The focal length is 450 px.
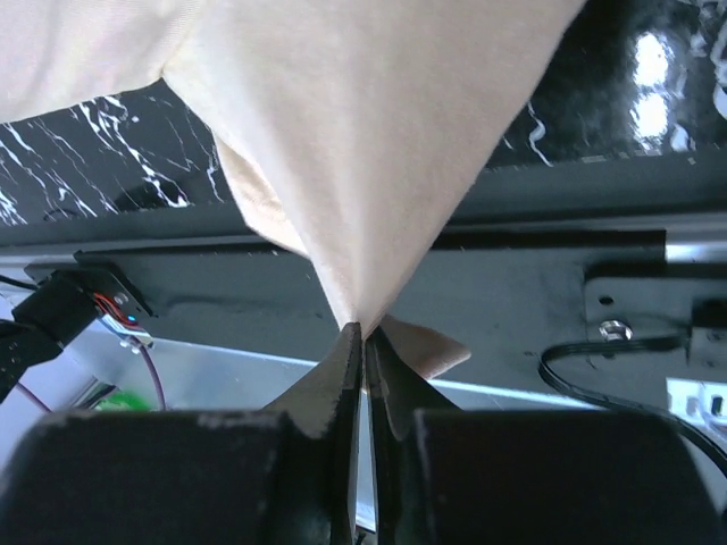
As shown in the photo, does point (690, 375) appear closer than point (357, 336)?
No

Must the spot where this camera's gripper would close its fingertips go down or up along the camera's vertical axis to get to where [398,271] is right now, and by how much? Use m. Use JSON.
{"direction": "up", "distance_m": 0.021}

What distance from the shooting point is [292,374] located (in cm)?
42.4

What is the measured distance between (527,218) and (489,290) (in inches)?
1.92

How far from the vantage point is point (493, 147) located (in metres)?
0.168

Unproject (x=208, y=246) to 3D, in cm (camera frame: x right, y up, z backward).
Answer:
(-12.4, 2.4, -34.4)

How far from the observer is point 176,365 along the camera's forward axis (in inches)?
21.73

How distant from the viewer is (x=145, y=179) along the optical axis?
1.032 ft

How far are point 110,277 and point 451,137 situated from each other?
1.304ft

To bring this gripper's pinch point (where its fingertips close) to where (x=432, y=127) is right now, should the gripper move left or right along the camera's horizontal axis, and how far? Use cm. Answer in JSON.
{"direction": "right", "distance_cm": 2.5}

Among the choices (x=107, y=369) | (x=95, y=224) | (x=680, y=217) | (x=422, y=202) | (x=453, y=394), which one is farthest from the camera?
(x=107, y=369)

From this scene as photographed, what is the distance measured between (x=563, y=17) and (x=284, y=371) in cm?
36.5

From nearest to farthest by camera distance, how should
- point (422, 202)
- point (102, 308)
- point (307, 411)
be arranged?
1. point (307, 411)
2. point (422, 202)
3. point (102, 308)

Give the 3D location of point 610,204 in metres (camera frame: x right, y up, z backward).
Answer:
(0.108, 0.032, -0.197)

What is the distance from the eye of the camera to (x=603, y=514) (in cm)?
2.9

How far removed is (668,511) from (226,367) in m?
0.493

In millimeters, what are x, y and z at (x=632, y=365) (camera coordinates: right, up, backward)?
(138, -46, -231)

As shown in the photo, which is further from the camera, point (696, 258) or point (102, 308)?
point (102, 308)

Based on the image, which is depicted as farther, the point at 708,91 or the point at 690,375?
the point at 690,375

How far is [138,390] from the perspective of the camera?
0.719m

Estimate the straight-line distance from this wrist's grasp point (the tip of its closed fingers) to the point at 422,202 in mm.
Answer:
53

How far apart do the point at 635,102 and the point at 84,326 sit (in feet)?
1.757

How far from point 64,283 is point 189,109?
0.329 meters

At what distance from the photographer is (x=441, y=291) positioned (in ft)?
0.863

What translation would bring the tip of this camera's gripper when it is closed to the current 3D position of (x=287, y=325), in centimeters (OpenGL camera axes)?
(-6.4, -2.0, -21.5)

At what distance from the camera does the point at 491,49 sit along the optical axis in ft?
0.507

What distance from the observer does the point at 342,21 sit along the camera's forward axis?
167 millimetres
